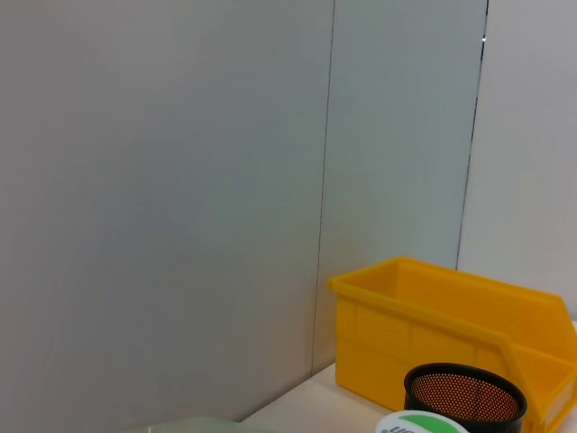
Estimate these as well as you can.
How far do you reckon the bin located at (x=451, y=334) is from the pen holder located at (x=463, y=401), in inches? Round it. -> 3 in.
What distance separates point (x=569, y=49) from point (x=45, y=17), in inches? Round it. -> 28 in.
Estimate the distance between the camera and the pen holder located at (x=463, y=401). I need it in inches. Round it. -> 17 in.
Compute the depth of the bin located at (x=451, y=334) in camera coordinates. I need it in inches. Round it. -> 19 in.
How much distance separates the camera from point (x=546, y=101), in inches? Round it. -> 32 in.
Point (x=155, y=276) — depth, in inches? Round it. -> 17 in.
